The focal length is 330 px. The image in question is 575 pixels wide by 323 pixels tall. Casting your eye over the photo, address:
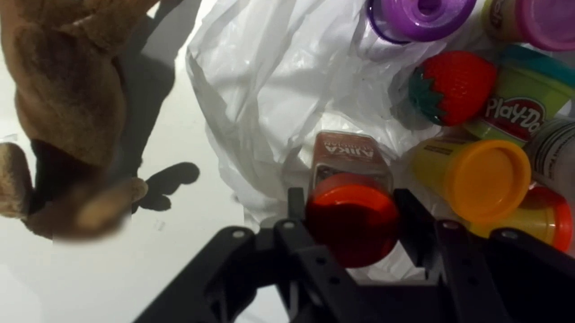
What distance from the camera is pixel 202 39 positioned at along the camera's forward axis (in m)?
0.175

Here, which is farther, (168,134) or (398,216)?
(168,134)

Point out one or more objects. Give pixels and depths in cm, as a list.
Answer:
- pink-lidded tub (550,22): 16.9 cm
- toy strawberry (462,87): 19.0 cm
- teal lid (538,64): 18.3 cm
- purple-lidded tub (426,15): 16.4 cm
- orange-lidded tub (489,179): 19.4 cm
- red-lidded tub (543,220): 21.2 cm

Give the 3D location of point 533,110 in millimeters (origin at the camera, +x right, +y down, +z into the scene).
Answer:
(141, -31, 191)

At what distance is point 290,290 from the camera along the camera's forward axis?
10.7 cm

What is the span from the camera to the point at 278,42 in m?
0.189

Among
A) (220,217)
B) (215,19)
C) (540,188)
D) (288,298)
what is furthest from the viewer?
(220,217)

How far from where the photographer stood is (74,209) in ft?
0.698

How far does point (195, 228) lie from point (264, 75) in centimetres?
15.2

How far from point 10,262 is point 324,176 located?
0.320 m

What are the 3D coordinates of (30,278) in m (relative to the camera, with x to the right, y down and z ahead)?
(-0.243, 0.108, 0.310)

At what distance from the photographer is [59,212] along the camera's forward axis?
20.9 cm

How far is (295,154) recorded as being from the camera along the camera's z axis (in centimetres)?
23.9

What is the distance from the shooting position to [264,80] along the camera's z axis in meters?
0.197

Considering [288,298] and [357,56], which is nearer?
[288,298]

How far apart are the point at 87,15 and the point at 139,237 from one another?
18.8 cm

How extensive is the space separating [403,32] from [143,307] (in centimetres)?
31.8

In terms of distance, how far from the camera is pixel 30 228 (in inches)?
8.24
